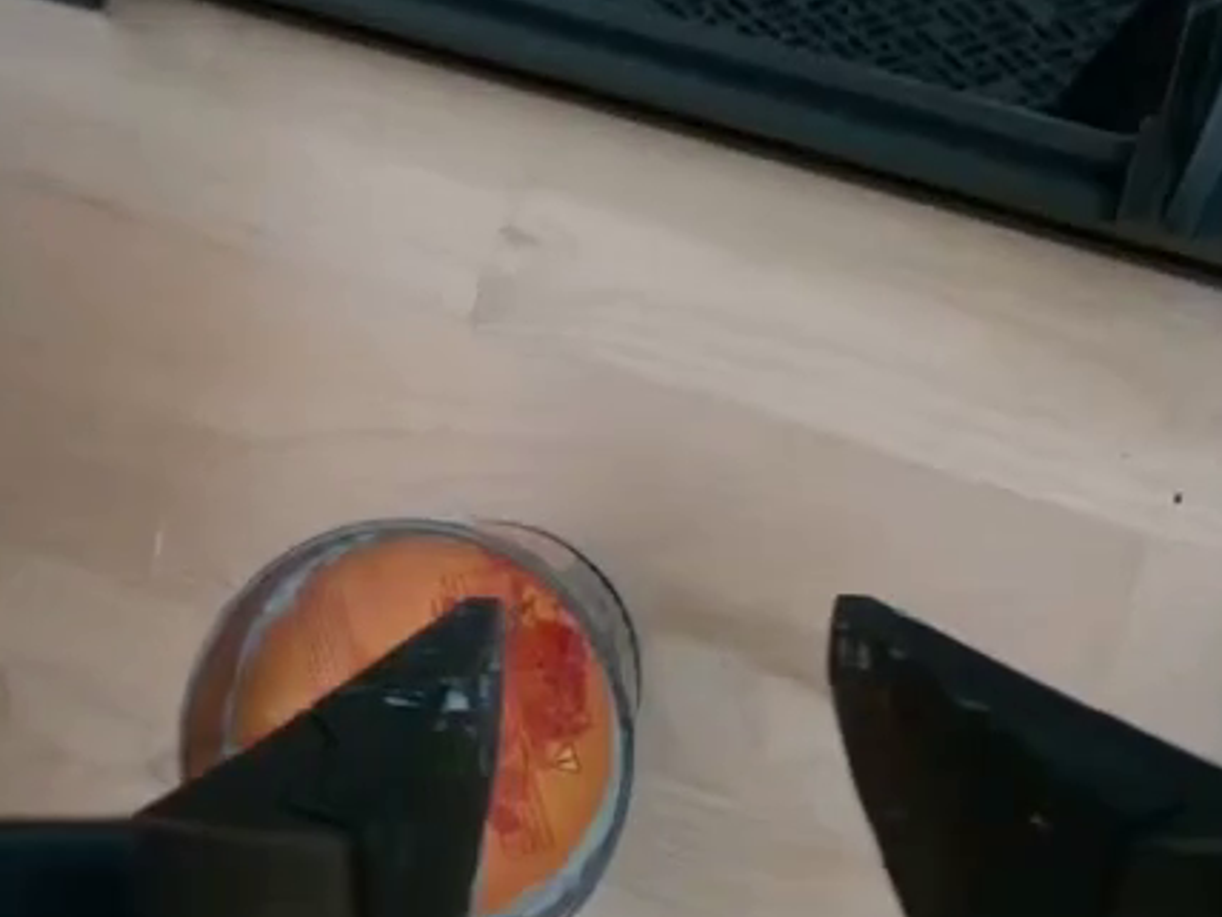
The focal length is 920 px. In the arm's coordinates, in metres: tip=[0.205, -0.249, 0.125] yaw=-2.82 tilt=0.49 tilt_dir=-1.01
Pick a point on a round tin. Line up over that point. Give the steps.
Round tin: pixel (318, 641)
Where the gripper would land: (679, 606)
Error right in the image ≈ -0.066 m
Error up in the image ≈ -0.004 m
Image right, in the arm's axes = (cos(yaw), sin(yaw)) = (cos(-2.82), sin(-2.82)) = (-0.949, -0.316)
Image up, in the arm's axes = (-sin(yaw), cos(yaw)) = (0.316, -0.949)
Move = error right · image right + error up · image up = -0.066 · (-0.949, -0.316) + (-0.004) · (0.316, -0.949) = (0.061, 0.025) m
Goal = tip + move = (0.205, -0.249) + (0.061, 0.025) = (0.266, -0.224) m
Length of the move = √(0.061² + 0.025²) = 0.066 m
Lined up to begin with (within 0.02 m)? 0.066 ≥ 0.02, so no
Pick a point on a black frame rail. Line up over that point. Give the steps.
Black frame rail: pixel (800, 138)
Where the gripper would land: (679, 606)
Error right in the image ≈ 0.032 m
Error up in the image ≈ 0.116 m
Image right, in the arm's axes = (cos(yaw), sin(yaw)) = (cos(-2.82), sin(-2.82)) = (-0.949, -0.316)
Image up, in the arm's axes = (-sin(yaw), cos(yaw)) = (0.316, -0.949)
Move = error right · image right + error up · image up = 0.032 · (-0.949, -0.316) + 0.116 · (0.316, -0.949) = (0.006, -0.120) m
Goal = tip + move = (0.205, -0.249) + (0.006, -0.120) = (0.211, -0.369) m
Length of the move = √(0.006² + (-0.120)²) = 0.120 m
Lined up to begin with (within 0.02 m)? 0.120 ≥ 0.02, so no
